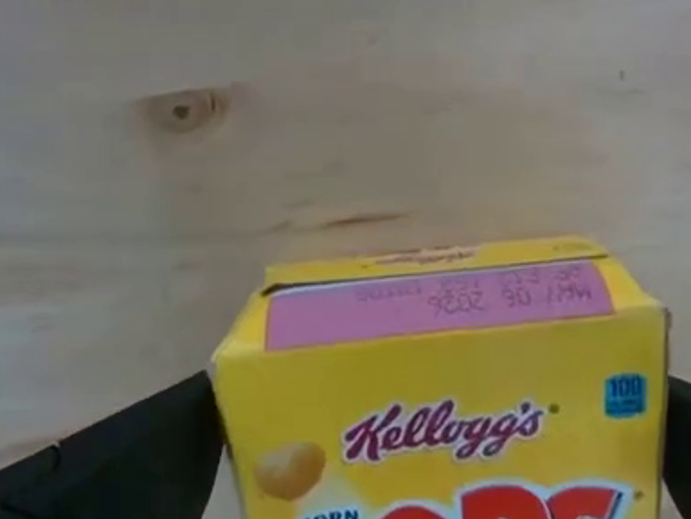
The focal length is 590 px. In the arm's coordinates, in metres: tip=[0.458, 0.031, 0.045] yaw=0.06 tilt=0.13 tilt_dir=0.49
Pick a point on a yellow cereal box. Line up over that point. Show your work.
Yellow cereal box: at (441, 388)
Where the gripper would land: (439, 397)
Offset right in the picture ≈ -0.003 m
Offset up in the picture ≈ 0.008 m
Picture right, in the arm's axes = (cos(yaw), sin(yaw)) = (cos(0.06), sin(0.06)) = (0.998, 0.060)
Picture up, in the arm's axes = (-sin(yaw), cos(yaw)) = (-0.060, 0.998)
Move = offset right × picture right + offset up × picture up = -0.003 × (0.998, 0.060) + 0.008 × (-0.060, 0.998) = (-0.003, 0.008) m
Target = tip + move = (0.458, 0.031) + (-0.003, 0.008) = (0.455, 0.039) m
Length of the move = √((-0.003)² + 0.008²) = 0.009 m
Lined up before moving (within 0.02 m)? 0.009 < 0.02, so yes
